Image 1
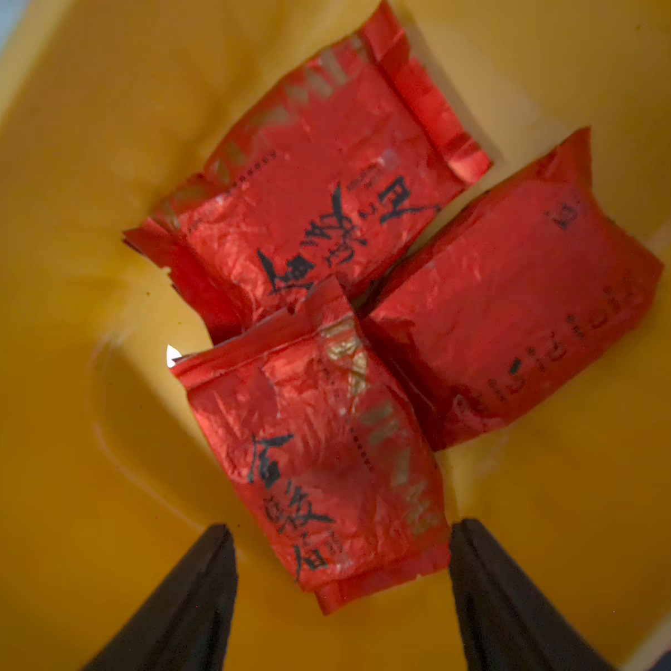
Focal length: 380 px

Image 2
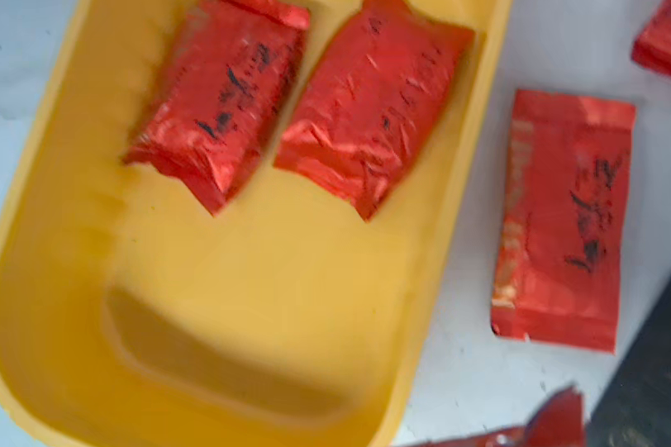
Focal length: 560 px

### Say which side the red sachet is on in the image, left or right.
right

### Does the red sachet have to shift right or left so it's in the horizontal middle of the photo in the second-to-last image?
left

